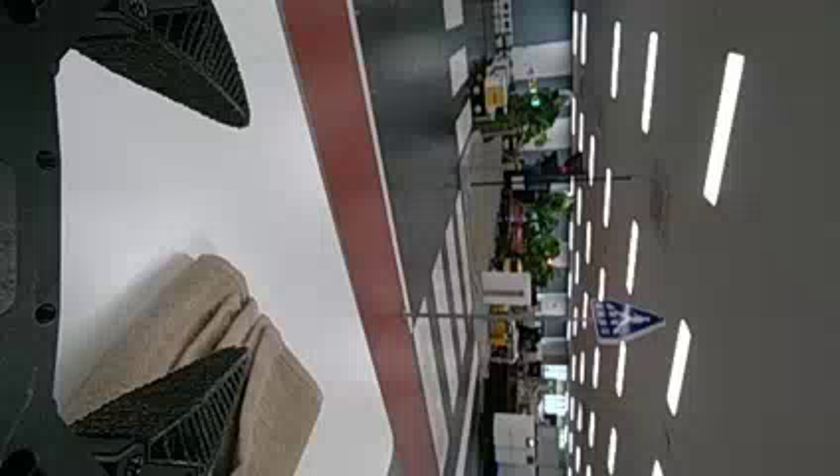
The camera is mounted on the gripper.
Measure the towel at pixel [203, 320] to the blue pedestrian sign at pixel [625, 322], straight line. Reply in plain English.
The distance separating the towel at pixel [203, 320] and the blue pedestrian sign at pixel [625, 322] is roughly 11.0 ft.
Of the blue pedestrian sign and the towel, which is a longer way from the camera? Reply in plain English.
Measured from the camera, the farther of the blue pedestrian sign and the towel is the blue pedestrian sign.
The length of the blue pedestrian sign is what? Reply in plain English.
The maximum extent of the blue pedestrian sign is roughly 1.6 ft.
